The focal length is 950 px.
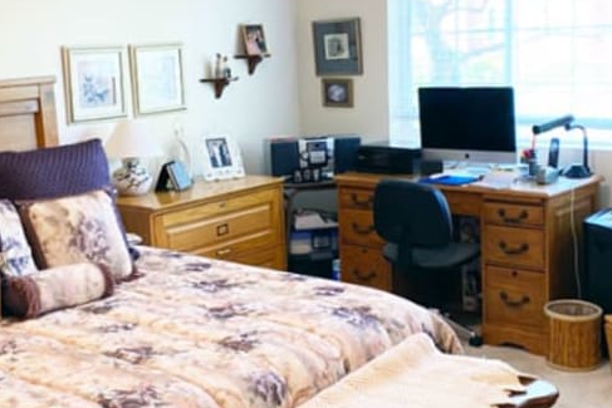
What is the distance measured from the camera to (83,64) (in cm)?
435

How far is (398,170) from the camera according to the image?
482 cm

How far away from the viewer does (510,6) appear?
480cm

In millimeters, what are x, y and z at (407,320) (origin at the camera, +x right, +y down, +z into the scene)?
(319, 367, 2985)

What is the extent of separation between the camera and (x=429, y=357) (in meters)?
2.80

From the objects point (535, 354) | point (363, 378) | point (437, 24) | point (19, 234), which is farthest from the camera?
point (437, 24)

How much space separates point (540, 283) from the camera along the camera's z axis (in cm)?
421

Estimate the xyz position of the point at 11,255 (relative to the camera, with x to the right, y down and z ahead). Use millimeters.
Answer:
(-969, 170, 3112)

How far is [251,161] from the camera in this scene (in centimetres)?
531

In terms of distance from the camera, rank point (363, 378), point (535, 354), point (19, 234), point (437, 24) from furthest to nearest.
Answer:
point (437, 24)
point (535, 354)
point (19, 234)
point (363, 378)

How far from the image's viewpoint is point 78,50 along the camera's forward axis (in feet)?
14.2

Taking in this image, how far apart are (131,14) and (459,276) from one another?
2106 mm

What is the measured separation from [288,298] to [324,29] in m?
2.65

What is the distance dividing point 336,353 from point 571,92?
8.26 ft

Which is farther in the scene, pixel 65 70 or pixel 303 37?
pixel 303 37

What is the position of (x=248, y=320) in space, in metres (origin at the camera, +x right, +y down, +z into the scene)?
(-0.18, 0.35, 2.87)

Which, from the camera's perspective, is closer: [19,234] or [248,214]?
[19,234]

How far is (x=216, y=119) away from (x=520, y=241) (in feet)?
5.79

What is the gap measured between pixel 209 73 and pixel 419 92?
1114mm

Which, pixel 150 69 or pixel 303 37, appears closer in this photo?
pixel 150 69

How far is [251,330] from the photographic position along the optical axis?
277 centimetres

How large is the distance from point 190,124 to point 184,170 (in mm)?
332

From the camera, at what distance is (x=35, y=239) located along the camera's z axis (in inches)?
128
